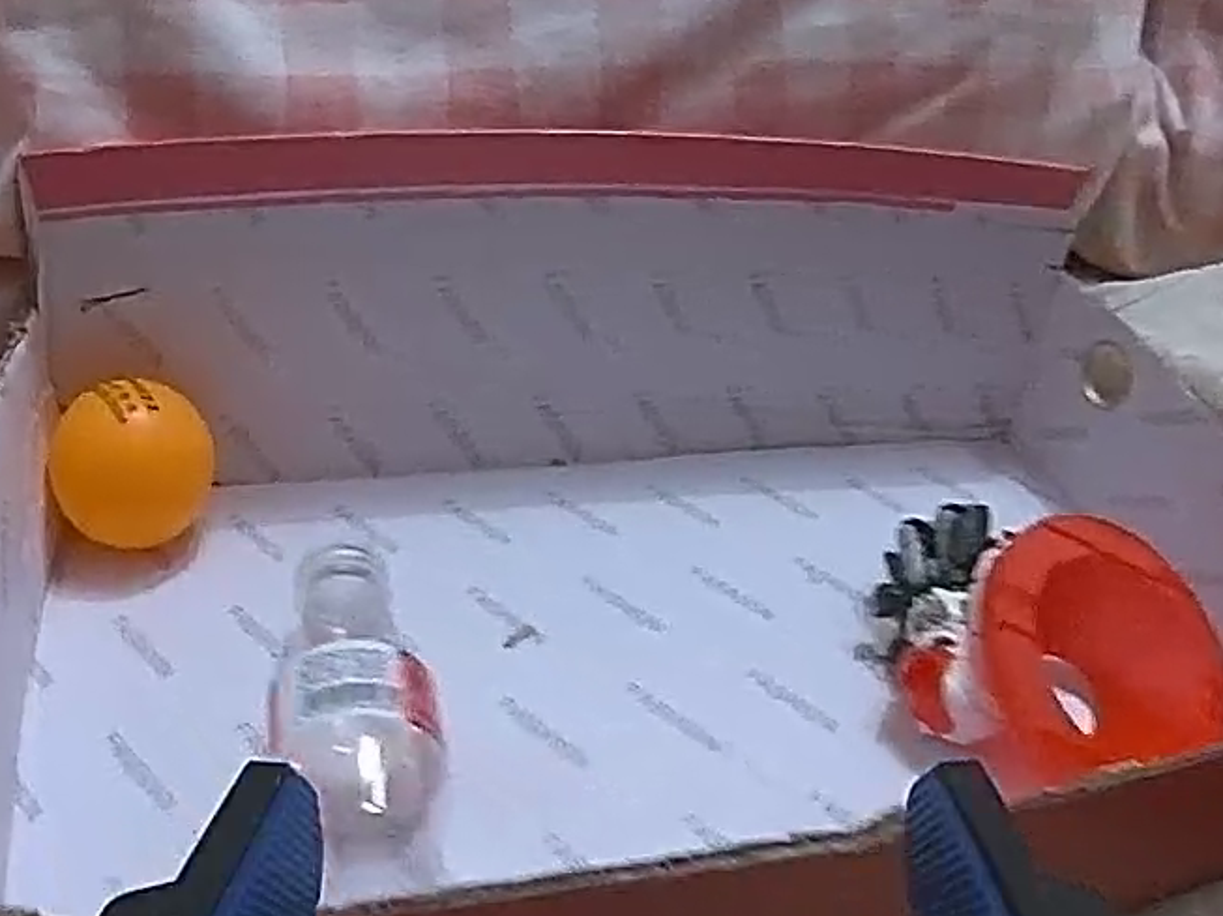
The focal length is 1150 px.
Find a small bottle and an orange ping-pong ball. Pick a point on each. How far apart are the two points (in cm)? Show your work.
Small bottle: at (358, 733), depth ~ 19.0 cm
Orange ping-pong ball: at (130, 446), depth ~ 23.7 cm
Difference across the image ~ 8.0 cm
Depth difference = 23.7 - 19.0 = 4.7 cm
Distance = sqrt(difference across the image**2 + depth difference**2) = sqrt(8.0**2 + 4.7**2) = 9.3 cm
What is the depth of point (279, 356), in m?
0.266
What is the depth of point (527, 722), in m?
0.227
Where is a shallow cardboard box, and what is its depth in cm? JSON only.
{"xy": [630, 403], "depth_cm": 30.3}
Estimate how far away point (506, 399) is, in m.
0.292
